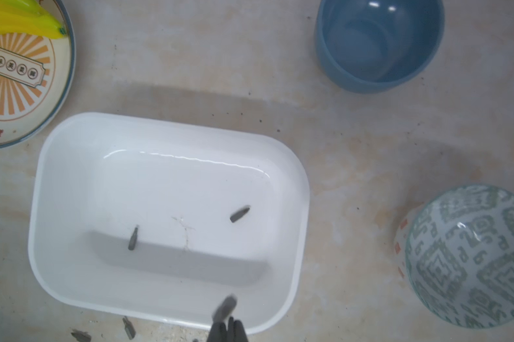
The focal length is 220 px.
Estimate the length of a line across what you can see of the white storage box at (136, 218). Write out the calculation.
Real size ≈ 23.6 cm
Edge pixels: (32, 203), (304, 242)
Size in the image = √((304 − 32)² + (242 − 203)²) = 275 px
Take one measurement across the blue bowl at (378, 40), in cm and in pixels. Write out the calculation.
Real size ≈ 11.5 cm
Edge pixels: (314, 43), (440, 43)
Size in the image = 440 − 314 = 126 px
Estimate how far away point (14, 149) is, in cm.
26.9
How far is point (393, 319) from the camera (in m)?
0.247
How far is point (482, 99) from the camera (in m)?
0.242
